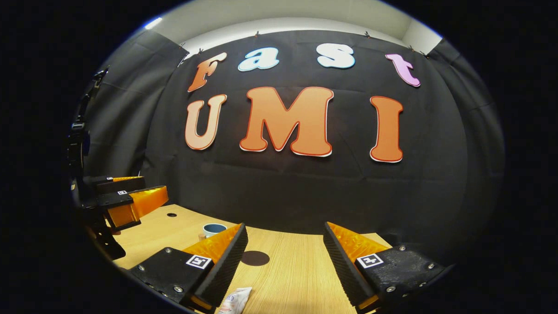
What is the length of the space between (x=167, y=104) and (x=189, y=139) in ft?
1.243

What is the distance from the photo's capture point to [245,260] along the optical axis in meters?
0.323

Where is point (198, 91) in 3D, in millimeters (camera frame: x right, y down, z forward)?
(-461, -426, 671)

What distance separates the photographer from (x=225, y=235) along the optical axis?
4.36 inches

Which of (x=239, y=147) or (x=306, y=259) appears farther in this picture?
(x=239, y=147)

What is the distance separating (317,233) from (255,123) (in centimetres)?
57.3

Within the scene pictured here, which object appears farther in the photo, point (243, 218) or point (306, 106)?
point (243, 218)

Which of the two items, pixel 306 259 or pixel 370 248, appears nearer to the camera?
pixel 370 248

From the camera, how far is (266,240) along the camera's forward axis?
467 mm

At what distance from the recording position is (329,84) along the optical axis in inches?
19.66

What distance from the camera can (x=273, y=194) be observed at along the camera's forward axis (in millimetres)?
555

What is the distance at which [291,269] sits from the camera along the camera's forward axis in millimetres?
295

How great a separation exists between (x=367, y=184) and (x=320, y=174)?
0.186 metres

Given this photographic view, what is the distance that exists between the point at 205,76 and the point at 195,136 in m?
0.418

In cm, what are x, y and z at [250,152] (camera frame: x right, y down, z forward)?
(-11.3, -2.0, 57.5)

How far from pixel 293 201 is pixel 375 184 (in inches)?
12.90

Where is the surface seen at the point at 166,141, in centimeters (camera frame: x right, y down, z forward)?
(-67.0, -10.7, 68.6)

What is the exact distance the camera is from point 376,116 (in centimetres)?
45.1

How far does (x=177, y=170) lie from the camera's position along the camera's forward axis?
0.683 m

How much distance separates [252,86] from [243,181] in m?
0.469

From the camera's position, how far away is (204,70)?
2.223 feet

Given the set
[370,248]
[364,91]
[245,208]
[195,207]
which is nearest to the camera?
[370,248]

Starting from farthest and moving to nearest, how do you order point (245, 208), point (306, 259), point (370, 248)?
point (245, 208) → point (306, 259) → point (370, 248)
